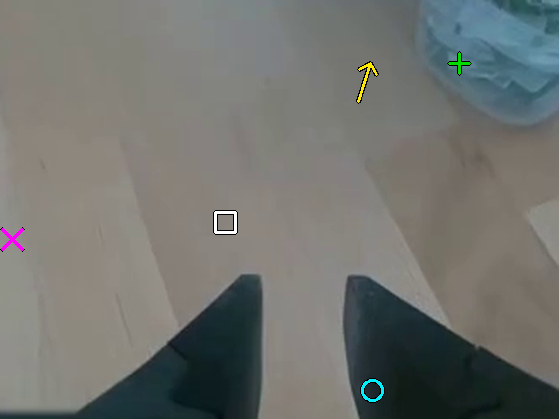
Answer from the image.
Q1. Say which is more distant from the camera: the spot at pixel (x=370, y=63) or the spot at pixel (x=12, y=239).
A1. The spot at pixel (x=370, y=63) is more distant.

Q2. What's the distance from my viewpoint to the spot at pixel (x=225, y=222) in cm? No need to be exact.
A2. Maybe 22 cm.

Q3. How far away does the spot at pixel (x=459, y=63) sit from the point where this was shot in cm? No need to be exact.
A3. Close to 22 cm.

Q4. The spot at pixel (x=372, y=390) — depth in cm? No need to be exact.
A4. The spot at pixel (x=372, y=390) sits about 9 cm away.

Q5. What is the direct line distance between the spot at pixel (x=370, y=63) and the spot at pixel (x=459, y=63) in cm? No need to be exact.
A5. I get 4 cm.

